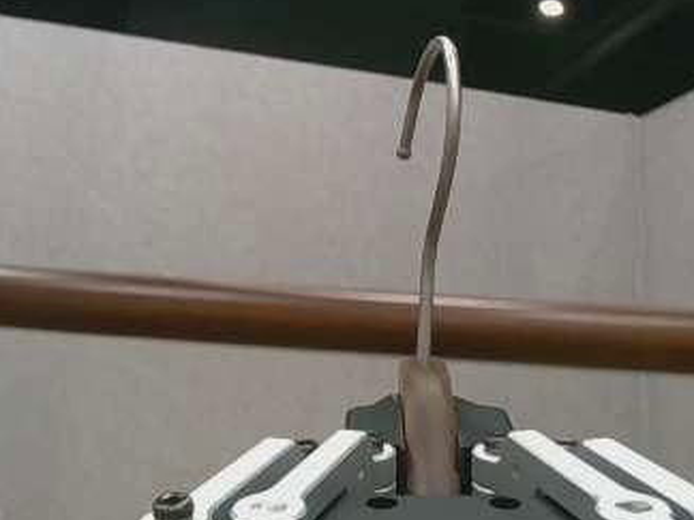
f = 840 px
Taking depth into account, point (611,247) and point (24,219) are 1.6 metres apart.
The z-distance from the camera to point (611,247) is 2.4 metres.
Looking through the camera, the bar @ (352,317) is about 0.3 metres away.
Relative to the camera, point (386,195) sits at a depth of 2.2 metres.
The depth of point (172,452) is 2.1 metres.
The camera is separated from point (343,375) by 2.1 metres.
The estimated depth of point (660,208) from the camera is 2.3 metres.
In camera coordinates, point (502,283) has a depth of 2.3 metres.
